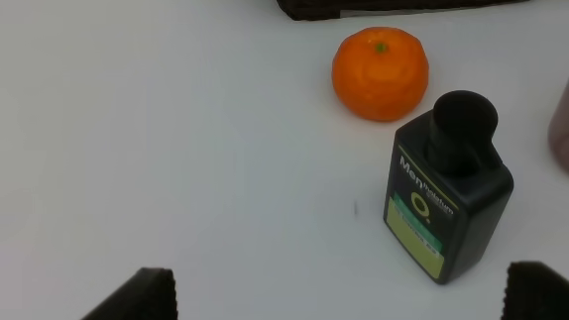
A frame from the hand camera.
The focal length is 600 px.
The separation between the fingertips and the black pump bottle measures 20 cm.
